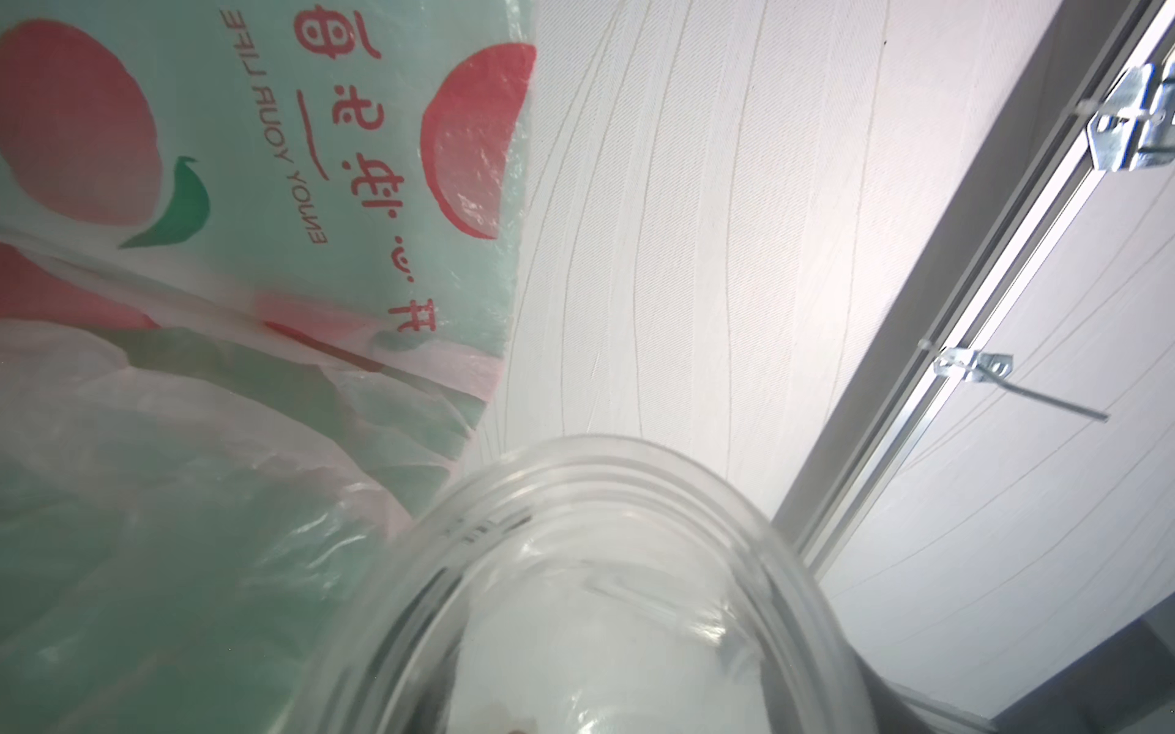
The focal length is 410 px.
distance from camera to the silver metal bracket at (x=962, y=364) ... 35 cm
